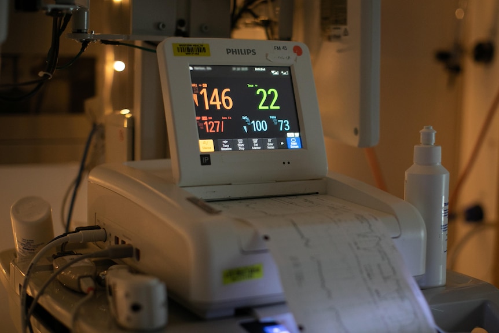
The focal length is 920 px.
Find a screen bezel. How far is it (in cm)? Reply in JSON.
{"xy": [239, 159], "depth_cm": 101.9}
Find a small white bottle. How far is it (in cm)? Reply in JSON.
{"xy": [430, 204], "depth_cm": 100.8}
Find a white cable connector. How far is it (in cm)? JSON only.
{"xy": [88, 235], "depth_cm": 103.6}
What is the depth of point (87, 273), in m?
0.955
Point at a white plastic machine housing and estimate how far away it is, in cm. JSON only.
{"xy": [234, 175], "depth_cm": 101.3}
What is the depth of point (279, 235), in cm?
88.4
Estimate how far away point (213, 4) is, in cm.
124.2
